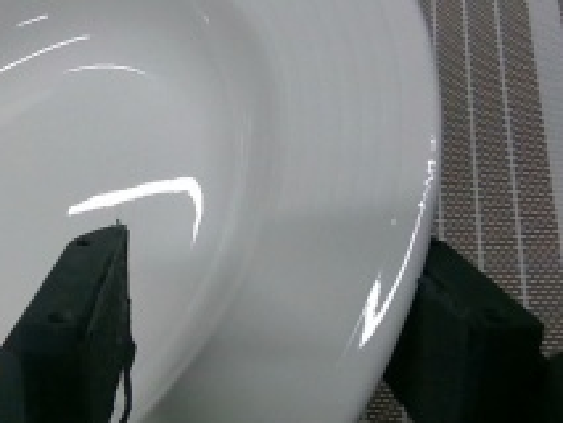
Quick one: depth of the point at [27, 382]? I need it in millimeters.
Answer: About 65 millimeters.
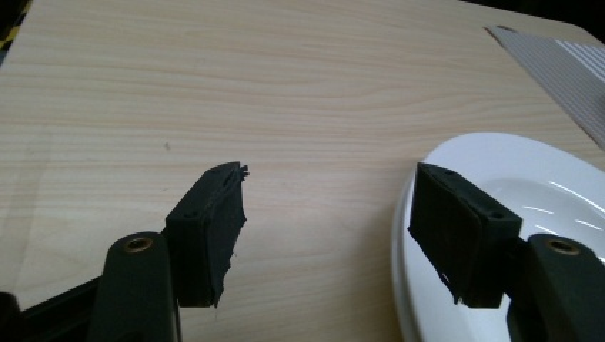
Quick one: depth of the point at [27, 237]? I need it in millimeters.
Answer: About 135 millimeters.
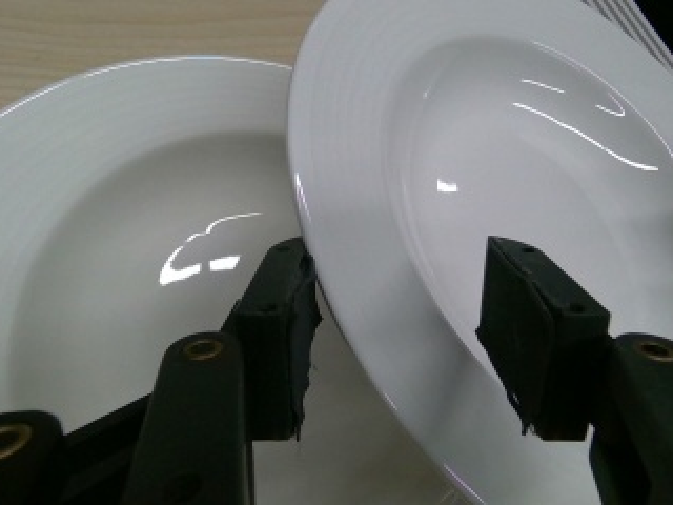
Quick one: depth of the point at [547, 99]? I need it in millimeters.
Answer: About 182 millimeters.
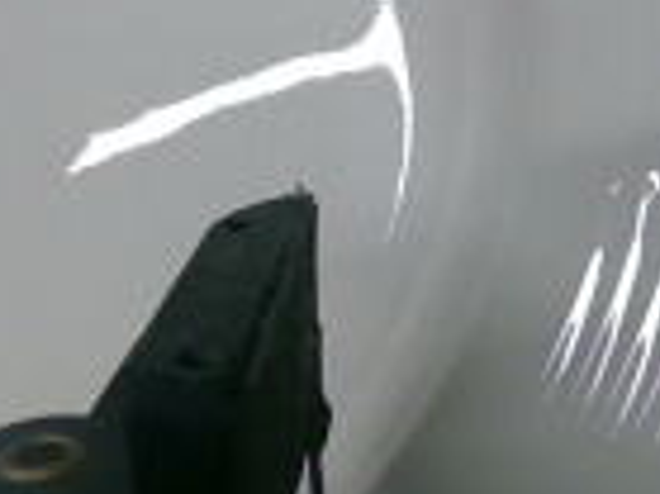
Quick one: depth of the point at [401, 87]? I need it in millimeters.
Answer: About 137 millimeters.
